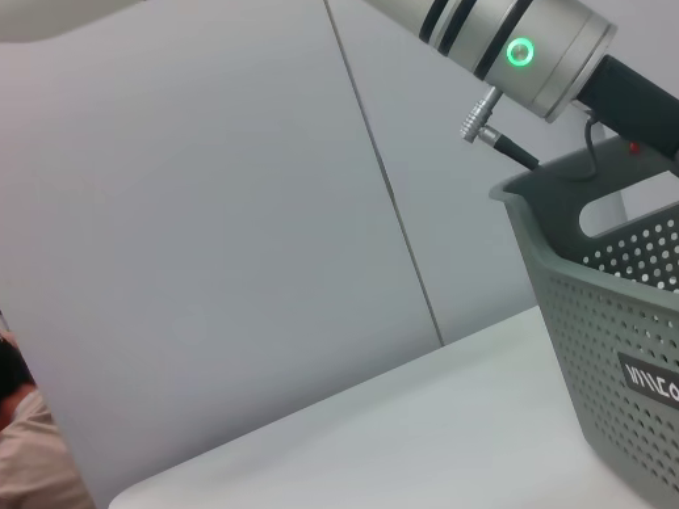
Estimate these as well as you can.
Q: Report the depth value at the spot at (438, 282). (Unit: m)
A: 0.884
Q: Of the two, the spot at (598, 37) and the spot at (167, 346), which is closest to the camera?
A: spot at (598, 37)
Q: If I drew a straight line from the spot at (342, 194) to the spot at (438, 282), how long would it be, in m?
A: 0.149
Q: Say the depth of the spot at (394, 266). (Unit: m)
A: 0.870
